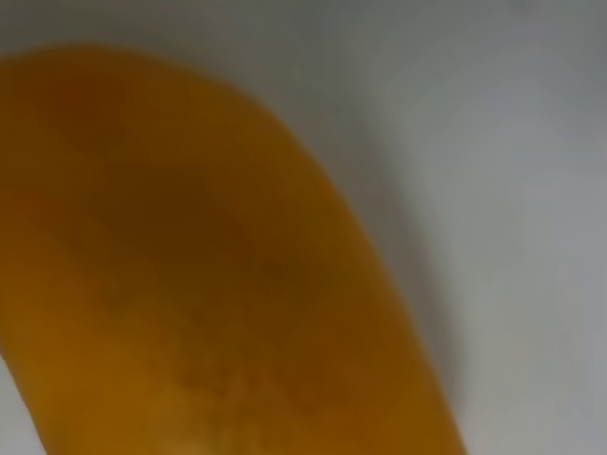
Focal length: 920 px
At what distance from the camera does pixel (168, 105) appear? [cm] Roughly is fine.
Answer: Approximately 13 centimetres
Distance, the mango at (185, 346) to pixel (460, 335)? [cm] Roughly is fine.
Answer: Approximately 8 centimetres
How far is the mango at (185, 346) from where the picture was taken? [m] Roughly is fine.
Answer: Approximately 0.13 metres
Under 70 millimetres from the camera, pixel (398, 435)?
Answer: No
